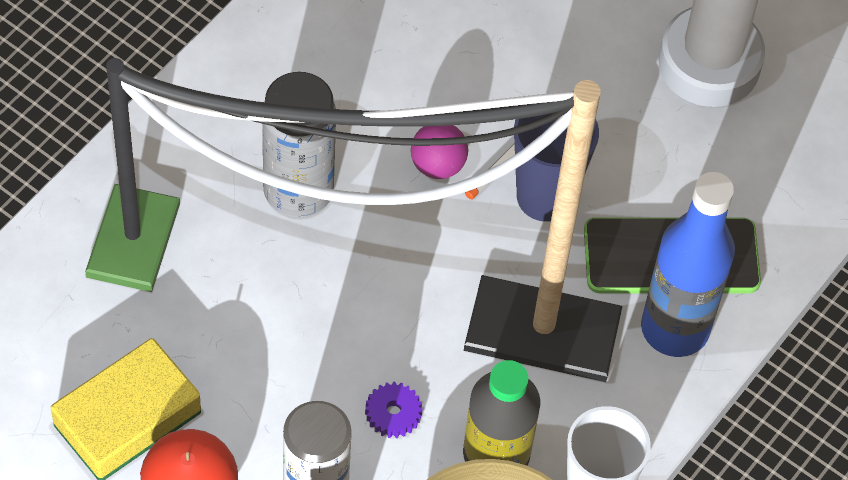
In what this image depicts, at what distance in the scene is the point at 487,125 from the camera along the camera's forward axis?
2.307 metres

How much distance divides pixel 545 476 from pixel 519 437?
0.043 metres

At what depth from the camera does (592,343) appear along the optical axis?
2.187m

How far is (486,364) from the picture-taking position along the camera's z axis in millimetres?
2189

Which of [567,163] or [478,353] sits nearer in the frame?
[567,163]

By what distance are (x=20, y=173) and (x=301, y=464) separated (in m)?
1.302

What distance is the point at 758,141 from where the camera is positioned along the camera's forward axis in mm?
2312

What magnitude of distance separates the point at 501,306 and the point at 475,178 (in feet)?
0.706

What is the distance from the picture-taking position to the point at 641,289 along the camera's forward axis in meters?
2.224

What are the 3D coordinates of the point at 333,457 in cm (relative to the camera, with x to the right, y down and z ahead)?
(-7.0, 16.8, 199.7)

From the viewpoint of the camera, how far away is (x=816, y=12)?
238.4 centimetres

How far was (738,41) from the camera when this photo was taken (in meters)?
2.275

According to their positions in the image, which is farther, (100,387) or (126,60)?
(126,60)

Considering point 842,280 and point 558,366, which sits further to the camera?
point 842,280

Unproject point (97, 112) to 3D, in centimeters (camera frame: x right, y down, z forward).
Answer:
(-41.2, -16.1, 326.4)

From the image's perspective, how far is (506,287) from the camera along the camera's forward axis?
2210 millimetres

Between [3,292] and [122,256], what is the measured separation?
105 millimetres
